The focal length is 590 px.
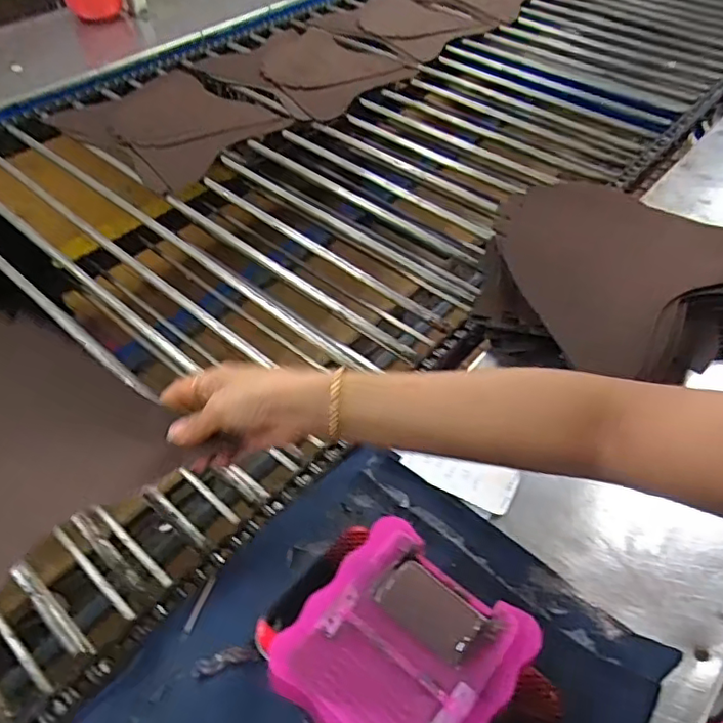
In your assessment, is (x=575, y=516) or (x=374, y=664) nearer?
(x=374, y=664)

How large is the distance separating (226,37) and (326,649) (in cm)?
116.5

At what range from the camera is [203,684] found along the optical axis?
1.304 feet

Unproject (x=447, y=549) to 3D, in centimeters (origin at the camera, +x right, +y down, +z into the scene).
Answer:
(6.8, 15.0, 46.8)

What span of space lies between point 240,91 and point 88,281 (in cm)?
51.2

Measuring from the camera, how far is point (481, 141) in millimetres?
945

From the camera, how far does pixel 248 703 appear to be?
389 mm

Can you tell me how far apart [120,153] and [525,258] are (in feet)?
2.03

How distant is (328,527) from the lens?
477 mm

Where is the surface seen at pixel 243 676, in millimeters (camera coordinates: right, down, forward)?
(-80, 214, 398)

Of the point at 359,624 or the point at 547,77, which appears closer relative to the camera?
the point at 359,624

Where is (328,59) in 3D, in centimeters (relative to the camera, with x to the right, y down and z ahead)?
(-6.7, -60.3, 117.2)

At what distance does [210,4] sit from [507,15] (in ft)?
2.17

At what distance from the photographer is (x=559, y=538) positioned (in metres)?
0.48

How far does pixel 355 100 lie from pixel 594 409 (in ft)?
2.60

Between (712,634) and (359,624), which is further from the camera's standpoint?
(712,634)

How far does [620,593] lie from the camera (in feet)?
1.49

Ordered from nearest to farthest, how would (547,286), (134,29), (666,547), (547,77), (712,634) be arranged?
1. (712,634)
2. (666,547)
3. (547,286)
4. (547,77)
5. (134,29)

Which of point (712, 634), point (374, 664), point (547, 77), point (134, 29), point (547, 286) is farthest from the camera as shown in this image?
point (134, 29)

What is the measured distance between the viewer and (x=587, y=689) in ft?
1.30

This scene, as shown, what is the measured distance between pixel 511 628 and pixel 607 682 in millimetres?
145

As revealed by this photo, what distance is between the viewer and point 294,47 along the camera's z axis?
118.0 centimetres

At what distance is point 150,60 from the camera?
1090 millimetres
